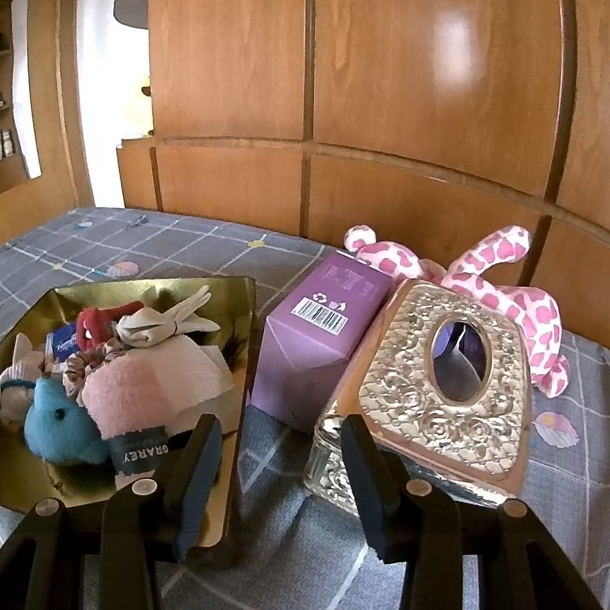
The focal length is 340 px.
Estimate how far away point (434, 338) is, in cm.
20.1
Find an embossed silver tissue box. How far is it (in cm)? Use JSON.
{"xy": [442, 388], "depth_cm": 17.2}
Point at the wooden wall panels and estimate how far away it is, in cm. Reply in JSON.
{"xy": [426, 86], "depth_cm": 35.1}
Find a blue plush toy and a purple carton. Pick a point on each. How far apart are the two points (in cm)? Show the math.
Blue plush toy: at (60, 427), depth ≈ 21.1 cm
Purple carton: at (316, 344), depth ≈ 21.3 cm
Gap across the image ≈ 20.0 cm
Depth gap = 21.3 - 21.1 = 0.2 cm
Straight-line distance = √(gap across the image² + depth gap²) = √(20.0² + 0.2²) = 20.0 cm
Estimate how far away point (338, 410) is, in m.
0.167
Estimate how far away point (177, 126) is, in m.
0.603
